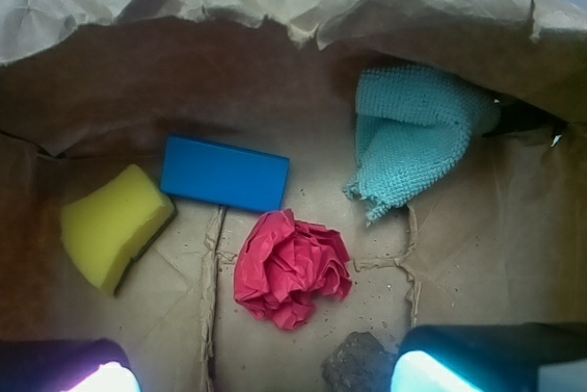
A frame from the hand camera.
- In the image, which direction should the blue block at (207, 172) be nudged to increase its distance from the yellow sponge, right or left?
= right
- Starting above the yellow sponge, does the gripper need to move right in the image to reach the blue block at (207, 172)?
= yes
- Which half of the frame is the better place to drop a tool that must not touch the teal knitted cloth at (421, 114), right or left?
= left
